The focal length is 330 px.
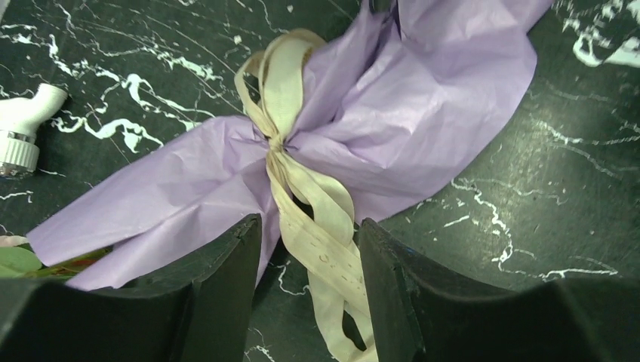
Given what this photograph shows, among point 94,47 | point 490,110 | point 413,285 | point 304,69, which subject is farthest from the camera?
point 94,47

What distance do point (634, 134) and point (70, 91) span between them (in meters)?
0.437

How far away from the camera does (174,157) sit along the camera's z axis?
20.2 centimetres

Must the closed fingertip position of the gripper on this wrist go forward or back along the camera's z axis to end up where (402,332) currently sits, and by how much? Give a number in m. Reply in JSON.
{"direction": "back", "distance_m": 0.072}

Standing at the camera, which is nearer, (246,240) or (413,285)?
(413,285)

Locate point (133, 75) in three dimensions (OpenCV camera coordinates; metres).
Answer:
(-0.159, -0.096, 0.283)

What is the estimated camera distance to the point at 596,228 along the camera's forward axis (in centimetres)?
20.0

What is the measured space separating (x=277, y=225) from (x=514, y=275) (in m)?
0.156

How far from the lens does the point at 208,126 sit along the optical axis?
0.217 metres

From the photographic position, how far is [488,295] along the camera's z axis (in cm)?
6.0

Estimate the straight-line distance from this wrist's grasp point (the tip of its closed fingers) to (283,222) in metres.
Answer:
0.040

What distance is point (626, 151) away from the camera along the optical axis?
0.200 meters

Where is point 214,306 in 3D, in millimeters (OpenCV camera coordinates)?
(-25, 30, 81)

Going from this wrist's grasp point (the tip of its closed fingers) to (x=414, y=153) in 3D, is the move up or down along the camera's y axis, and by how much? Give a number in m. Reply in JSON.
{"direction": "up", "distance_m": 0.034}

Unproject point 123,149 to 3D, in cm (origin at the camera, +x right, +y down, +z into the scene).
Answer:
(-16.5, -3.0, 27.9)

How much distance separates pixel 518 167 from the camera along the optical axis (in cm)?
21.3

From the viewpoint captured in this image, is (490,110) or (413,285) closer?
(413,285)

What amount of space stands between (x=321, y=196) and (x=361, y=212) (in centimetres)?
5.1

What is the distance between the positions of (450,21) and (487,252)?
0.148 m

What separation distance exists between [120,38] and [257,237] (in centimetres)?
26.1

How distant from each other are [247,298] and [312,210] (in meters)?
0.090

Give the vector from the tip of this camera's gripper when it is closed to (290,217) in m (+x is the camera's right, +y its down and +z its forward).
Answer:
(-0.011, 0.001, 0.035)

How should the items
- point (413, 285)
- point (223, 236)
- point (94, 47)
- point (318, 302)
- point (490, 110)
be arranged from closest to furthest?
point (413, 285)
point (223, 236)
point (490, 110)
point (318, 302)
point (94, 47)

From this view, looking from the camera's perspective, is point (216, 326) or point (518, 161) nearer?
point (216, 326)

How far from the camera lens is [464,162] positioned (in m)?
0.189

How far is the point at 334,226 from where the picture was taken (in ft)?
0.613

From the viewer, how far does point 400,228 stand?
0.226 meters
